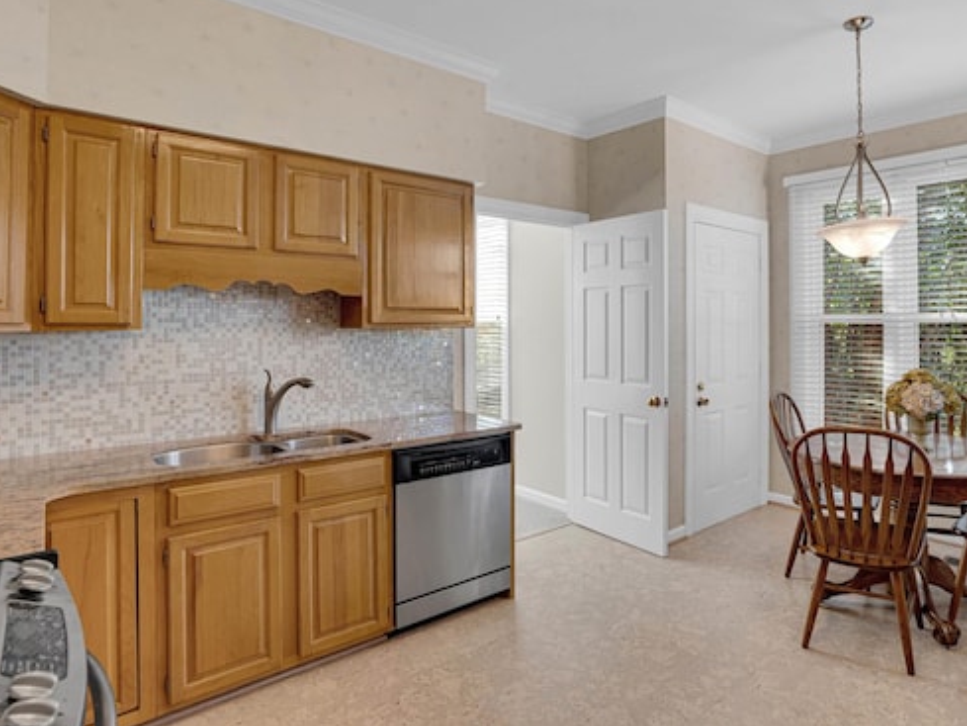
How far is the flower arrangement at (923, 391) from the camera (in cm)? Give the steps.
Opposite edges: (888, 385), (960, 407)
True span ≈ 37.8 cm
Span in the image = √((960 - 888)² + (407 - 385)²) = 75 px
Focal length ≈ 630 px
Distance = focal length × true span / span in the image = 630 × 37.8 / 75 = 317.5 cm
